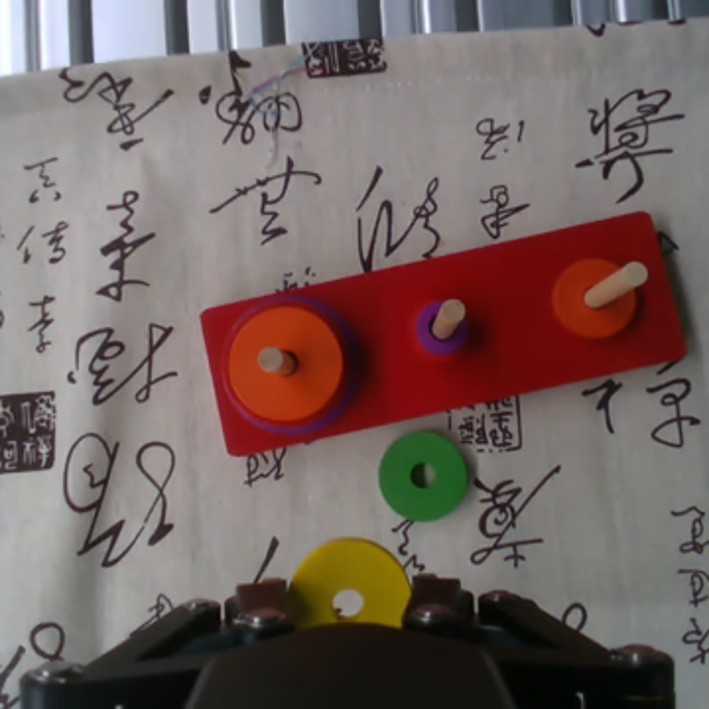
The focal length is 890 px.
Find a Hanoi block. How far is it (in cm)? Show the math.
Pixel: (351, 373)
Edges: (215, 384), (668, 283)
Size in the image = √((668 − 215)² + (384 − 283)²) = 464 px
Real size ≈ 17.7 cm
Distance from the camera = focal length × real size ÷ size in the image = 890 × 17.7 ÷ 464 = 34.0 cm
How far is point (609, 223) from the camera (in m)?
0.345
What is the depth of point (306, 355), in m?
0.321
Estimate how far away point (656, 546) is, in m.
0.341
